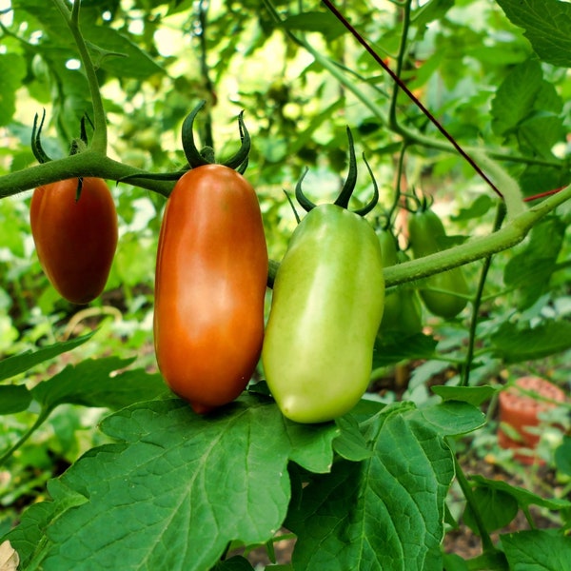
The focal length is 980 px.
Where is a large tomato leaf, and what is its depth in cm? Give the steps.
Pixel: (176, 486)
Endpoints: (13, 543), (336, 429)
Apparent size = sqrt((336 - 13)^2 + (543 - 429)^2) = 343 px
Real size ≈ 11.7 cm
Depth = focal length * real size / apparent size = 980 * 11.7 / 343 = 33.4 cm
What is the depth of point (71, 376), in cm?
47.4
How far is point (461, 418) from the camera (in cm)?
37.4
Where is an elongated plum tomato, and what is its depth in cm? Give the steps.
Pixel: (209, 286)
Endpoints: (204, 412), (215, 165)
Apparent size = sqrt((215 - 204)^2 + (412 - 165)^2) = 247 px
Real size ≈ 9.0 cm
Depth = focal length * real size / apparent size = 980 * 9.0 / 247 = 35.7 cm
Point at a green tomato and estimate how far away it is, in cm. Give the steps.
Pixel: (324, 315)
Endpoints: (307, 422), (342, 208)
Apparent size = sqrt((342 - 307)^2 + (422 - 208)^2) = 217 px
Real size ≈ 7.6 cm
Depth = focal length * real size / apparent size = 980 * 7.6 / 217 = 34.3 cm
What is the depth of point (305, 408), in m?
0.333
